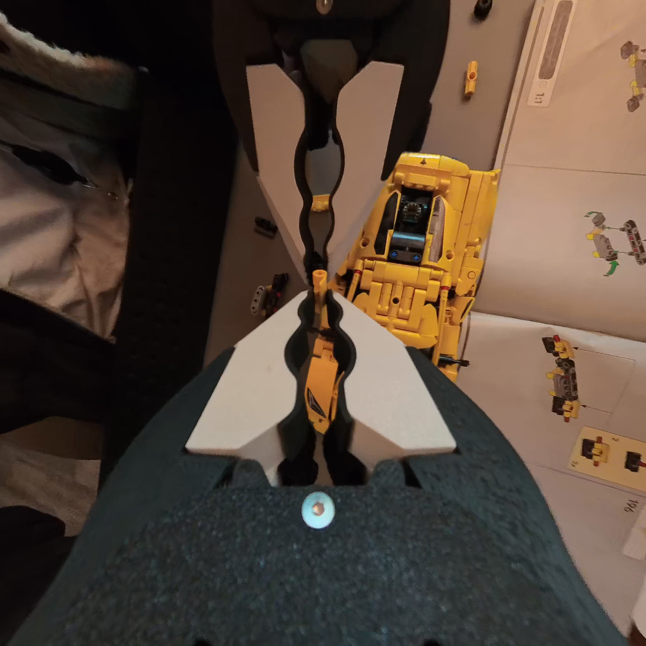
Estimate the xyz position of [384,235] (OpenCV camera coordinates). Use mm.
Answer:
(47, -66, 204)

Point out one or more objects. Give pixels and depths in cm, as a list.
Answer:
- yellow car [412,279]: 19.8 cm
- small yellow connector [318,279]: 14.3 cm

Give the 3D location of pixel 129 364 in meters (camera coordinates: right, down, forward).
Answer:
(-0.217, 0.046, 0.304)

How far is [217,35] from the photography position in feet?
0.356

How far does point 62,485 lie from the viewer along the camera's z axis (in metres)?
1.376

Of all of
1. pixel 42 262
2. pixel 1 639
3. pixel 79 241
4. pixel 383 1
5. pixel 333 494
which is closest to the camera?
pixel 333 494

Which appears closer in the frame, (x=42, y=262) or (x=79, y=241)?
(x=42, y=262)

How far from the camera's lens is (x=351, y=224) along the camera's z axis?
0.452 ft

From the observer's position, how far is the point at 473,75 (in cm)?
23.4

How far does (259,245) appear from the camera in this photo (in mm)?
292

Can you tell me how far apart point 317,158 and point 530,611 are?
1.033 feet

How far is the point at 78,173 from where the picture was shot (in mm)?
307

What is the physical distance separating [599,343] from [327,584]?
282 millimetres

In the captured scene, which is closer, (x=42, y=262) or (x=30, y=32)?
(x=30, y=32)

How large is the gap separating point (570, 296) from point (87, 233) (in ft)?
1.679

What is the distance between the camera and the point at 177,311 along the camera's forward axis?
0.294m

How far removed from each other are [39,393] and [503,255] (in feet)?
1.474

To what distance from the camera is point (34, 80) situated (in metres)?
0.223
